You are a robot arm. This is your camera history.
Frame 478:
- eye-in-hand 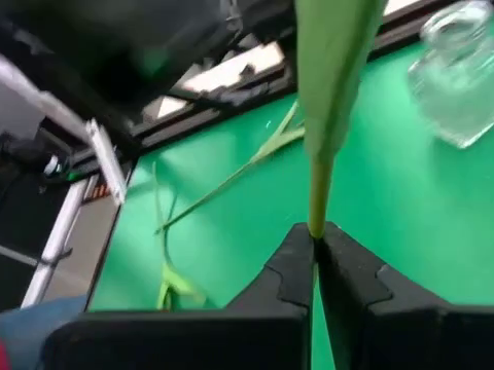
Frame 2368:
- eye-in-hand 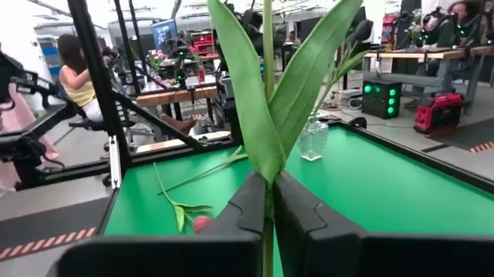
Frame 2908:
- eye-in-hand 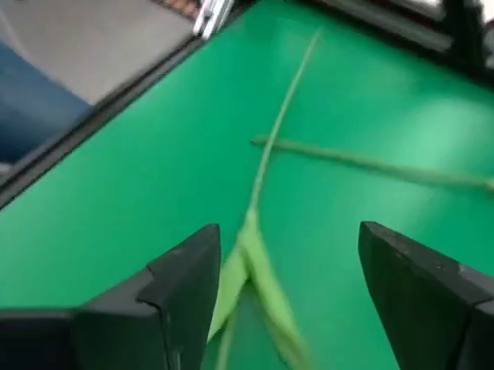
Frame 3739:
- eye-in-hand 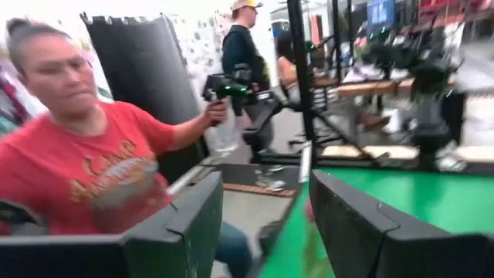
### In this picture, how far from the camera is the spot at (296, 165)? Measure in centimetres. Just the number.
106.2

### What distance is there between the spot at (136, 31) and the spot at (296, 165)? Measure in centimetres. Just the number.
186.6

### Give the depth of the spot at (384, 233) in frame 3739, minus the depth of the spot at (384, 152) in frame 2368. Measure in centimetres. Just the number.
-62.1

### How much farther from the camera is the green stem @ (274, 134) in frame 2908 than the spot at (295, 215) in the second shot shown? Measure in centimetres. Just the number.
21.1

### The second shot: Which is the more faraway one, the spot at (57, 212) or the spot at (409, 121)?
spot at (409, 121)

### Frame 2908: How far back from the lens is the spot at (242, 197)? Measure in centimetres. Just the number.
25.1

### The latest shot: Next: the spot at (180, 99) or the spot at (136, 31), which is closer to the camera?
spot at (136, 31)

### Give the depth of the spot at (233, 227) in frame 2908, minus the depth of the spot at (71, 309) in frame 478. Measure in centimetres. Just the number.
-64.5

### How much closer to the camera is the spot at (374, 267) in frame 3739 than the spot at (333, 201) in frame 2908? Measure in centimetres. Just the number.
18.5

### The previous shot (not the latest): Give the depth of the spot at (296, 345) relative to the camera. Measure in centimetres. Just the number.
19.3

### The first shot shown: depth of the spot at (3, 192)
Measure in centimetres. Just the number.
269.1

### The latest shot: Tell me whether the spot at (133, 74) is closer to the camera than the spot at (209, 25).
yes

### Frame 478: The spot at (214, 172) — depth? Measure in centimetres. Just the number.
52.6

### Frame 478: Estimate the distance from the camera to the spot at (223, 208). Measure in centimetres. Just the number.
46.7

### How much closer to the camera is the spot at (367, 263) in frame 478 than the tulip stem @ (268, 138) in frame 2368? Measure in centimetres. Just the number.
3.1

